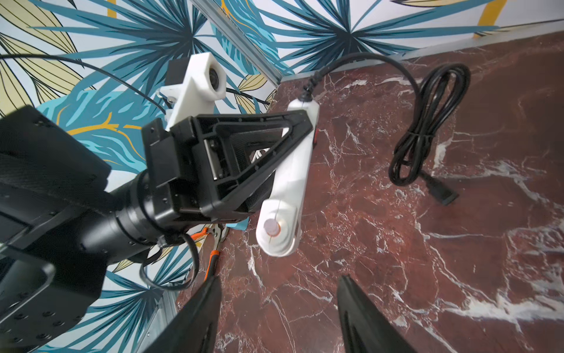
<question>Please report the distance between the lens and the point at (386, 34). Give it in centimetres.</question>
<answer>37</answer>
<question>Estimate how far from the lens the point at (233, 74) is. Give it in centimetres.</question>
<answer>62</answer>
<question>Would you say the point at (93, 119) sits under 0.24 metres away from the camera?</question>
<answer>no</answer>
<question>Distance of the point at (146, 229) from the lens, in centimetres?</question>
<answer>15</answer>
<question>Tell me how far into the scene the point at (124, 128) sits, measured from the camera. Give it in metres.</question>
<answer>0.49</answer>
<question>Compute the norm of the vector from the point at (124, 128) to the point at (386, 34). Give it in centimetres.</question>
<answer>61</answer>
